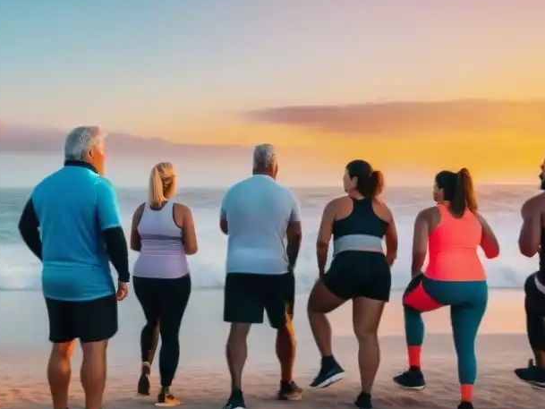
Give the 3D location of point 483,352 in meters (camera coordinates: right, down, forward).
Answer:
(2.34, 1.64, 7.99)

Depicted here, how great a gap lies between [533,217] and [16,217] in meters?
31.7

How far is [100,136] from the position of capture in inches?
168

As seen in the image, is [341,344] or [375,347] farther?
[341,344]

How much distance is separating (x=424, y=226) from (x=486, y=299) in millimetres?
623

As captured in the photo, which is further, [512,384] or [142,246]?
[512,384]

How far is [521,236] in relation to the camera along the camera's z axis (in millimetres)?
4425

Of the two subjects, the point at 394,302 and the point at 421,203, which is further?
the point at 421,203

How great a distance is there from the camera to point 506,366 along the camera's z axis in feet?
22.5

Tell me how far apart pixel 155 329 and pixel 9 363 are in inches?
109

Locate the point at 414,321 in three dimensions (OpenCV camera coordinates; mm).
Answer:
(1055, 870, 5342)

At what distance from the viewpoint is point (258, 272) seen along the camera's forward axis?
16.1 feet

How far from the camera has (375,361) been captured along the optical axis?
198 inches

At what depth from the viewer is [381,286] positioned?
491 centimetres

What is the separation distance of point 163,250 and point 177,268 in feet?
0.54

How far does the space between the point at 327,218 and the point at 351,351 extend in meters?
3.50

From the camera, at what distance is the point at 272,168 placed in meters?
5.06

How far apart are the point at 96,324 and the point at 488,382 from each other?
137 inches

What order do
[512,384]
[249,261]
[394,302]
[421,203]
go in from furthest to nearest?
[421,203] → [394,302] → [512,384] → [249,261]

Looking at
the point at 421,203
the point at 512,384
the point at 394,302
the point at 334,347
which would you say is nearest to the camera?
the point at 512,384

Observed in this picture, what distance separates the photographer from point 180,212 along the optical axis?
198 inches

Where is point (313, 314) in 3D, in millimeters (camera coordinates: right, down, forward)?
(300, 807, 5256)

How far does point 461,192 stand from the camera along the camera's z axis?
15.9 ft
